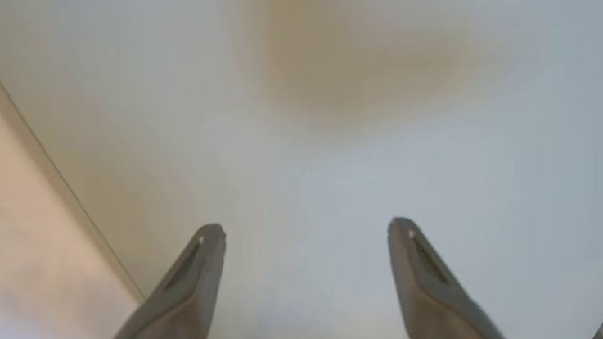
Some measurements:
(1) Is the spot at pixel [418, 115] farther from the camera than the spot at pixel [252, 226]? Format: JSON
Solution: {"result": false}
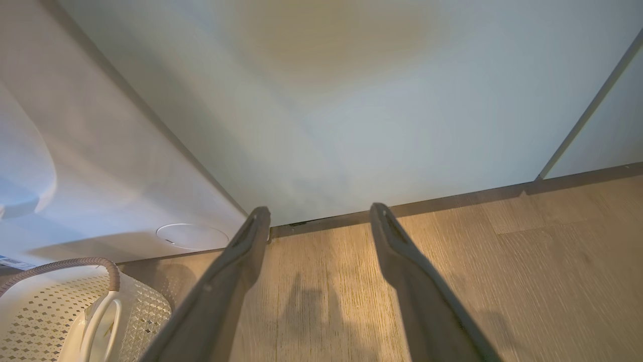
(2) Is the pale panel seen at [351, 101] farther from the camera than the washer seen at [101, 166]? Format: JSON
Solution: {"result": false}
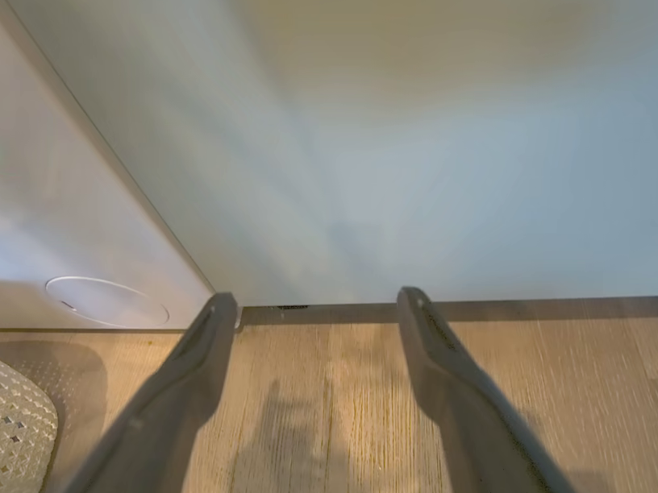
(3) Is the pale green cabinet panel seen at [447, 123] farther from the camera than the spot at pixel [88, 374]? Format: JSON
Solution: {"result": false}
